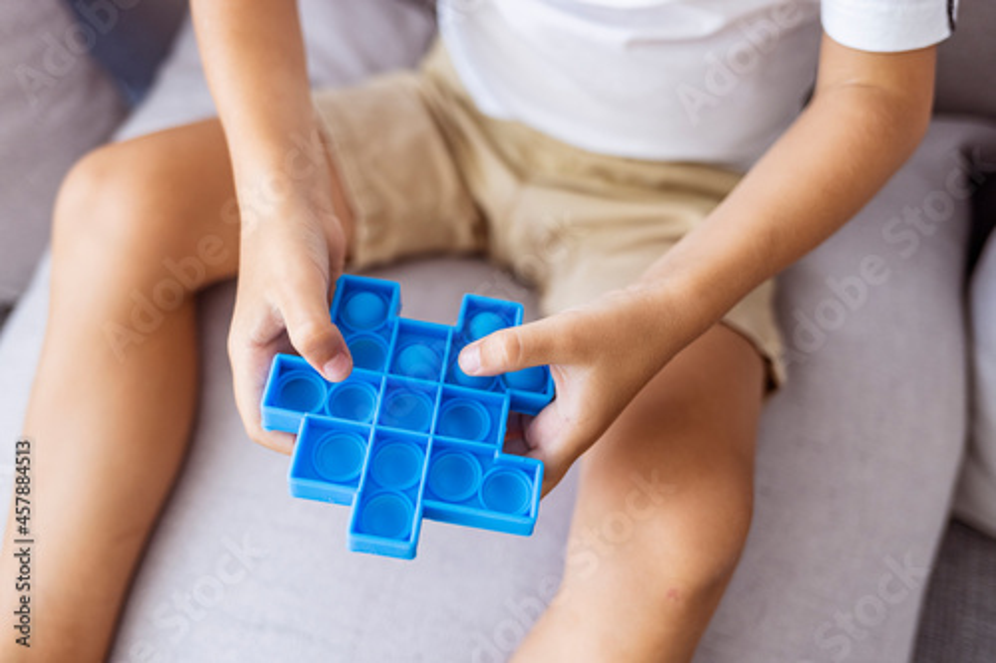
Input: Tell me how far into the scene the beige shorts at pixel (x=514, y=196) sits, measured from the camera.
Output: 59.2 centimeters
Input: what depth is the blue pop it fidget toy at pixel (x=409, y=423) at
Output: 43.1 centimeters
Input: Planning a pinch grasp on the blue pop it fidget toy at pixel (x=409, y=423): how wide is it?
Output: 11.3 centimeters
